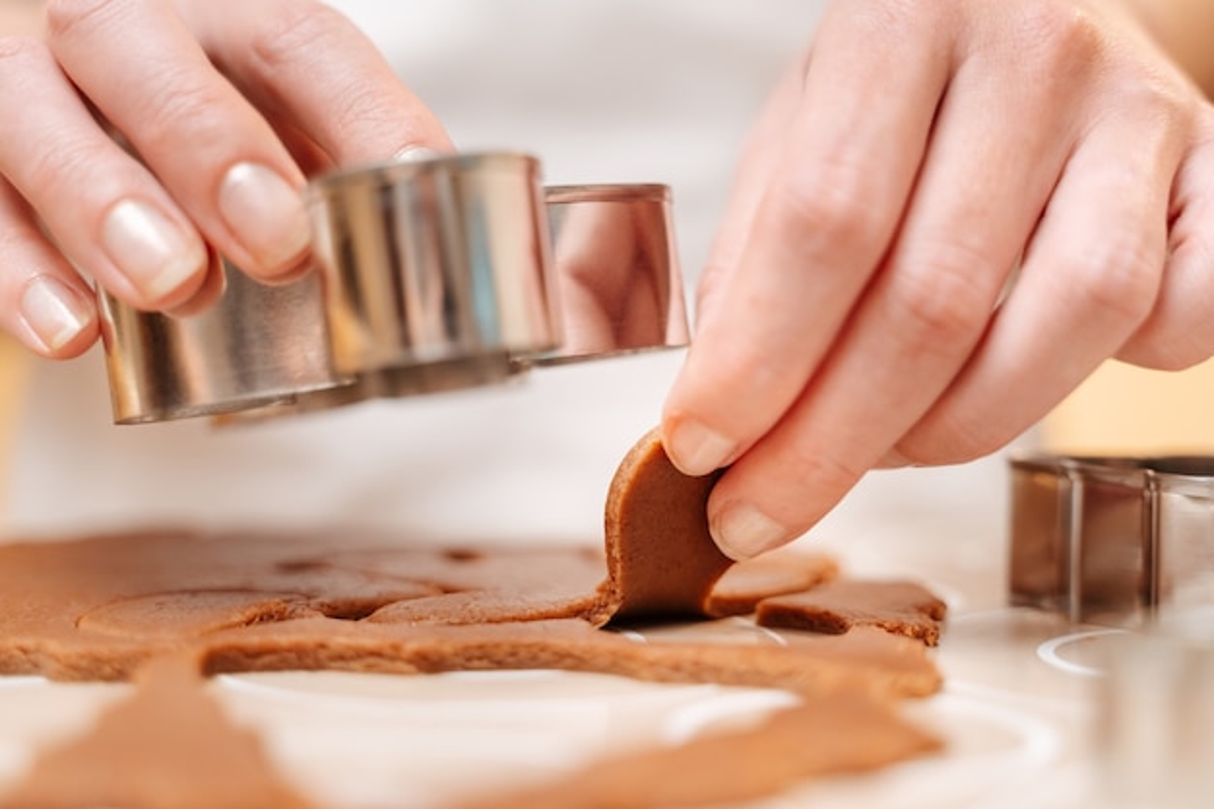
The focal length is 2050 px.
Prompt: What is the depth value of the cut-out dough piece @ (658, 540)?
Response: 12.0 inches

